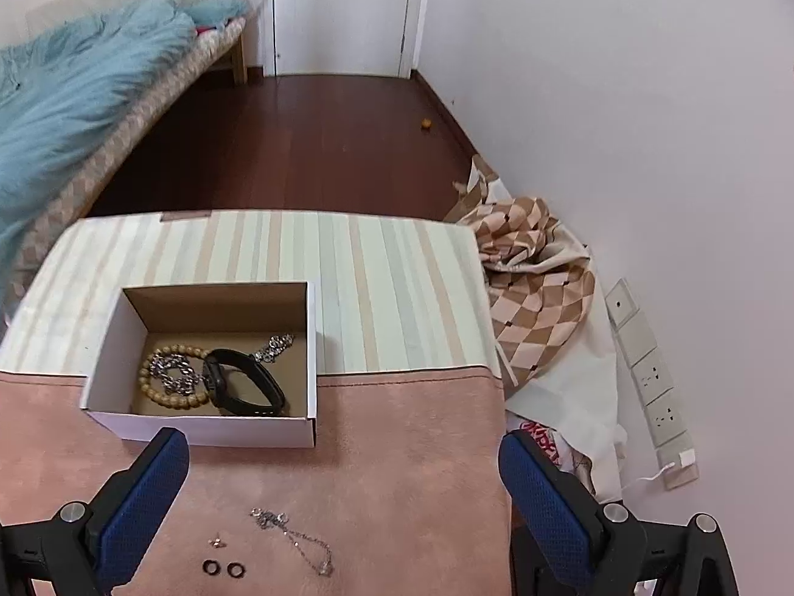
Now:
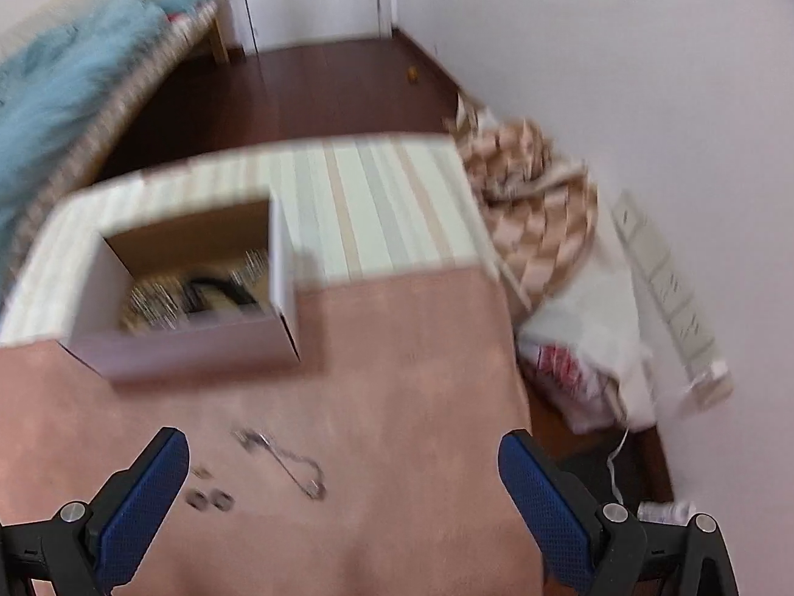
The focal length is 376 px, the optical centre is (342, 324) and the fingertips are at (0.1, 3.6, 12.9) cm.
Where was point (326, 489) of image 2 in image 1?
[333, 568]
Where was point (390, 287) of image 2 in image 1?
[404, 384]
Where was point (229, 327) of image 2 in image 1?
[254, 420]
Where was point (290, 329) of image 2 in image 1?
[315, 428]
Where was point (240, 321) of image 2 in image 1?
[266, 416]
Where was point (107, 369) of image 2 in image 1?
[120, 431]
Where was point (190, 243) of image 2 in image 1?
[213, 309]
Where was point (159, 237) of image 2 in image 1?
[181, 297]
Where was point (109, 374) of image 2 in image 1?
[121, 434]
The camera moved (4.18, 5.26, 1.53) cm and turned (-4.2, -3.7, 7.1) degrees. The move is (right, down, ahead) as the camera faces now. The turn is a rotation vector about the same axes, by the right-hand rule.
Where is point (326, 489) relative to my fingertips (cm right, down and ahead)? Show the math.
Match in image 1: (333, 568)
Lens distortion: too large to triangulate
Estimated depth ≈ 23.7 cm
Right of the camera ≈ -1.1 cm
Down from the camera ≈ 11.2 cm
From the fingertips = (right, down, depth) - fingertips = (-1.1, 11.2, 23.7) - (0.1, 3.6, 12.9) = (-1.2, 7.6, 10.8) cm
If I closed now, would that point be between the fingertips? no
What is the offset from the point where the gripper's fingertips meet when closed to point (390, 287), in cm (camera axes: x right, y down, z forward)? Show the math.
Match in image 1: (404, 384)
Lens distortion: small
Corrected for the turn = (404, 384) rotated by (4.2, 3.7, -7.1) degrees = (434, 347)
Disparity in y = 347 - 287 = 60 px
Pixels from centre = 347 - 324 = 23 px
Depth = (focal length * move down - pixels from centre * move ahead) / disparity = (376 * 5.26 - 23 * 1.53) / 60 = (1977.76 - 35.19) / 60 = 1942.57 / 60 = 32.4 cm
Right of the camera = (x - centre x) * depth / focal length = (390 - 342) * 32.4 / 376 = 4.1 cm
Down from the camera = (y - centre y) * depth / focal length = (287 - 324) * 32.4 / 376 = -3.2 cm
From the fingertips = (right, down, depth) - fingertips = (4.1, -3.2, 32.4) - (0.1, 3.6, 12.9) = (4.0, -6.8, 19.5) cm
If I closed now, would that point be between the fingertips? no
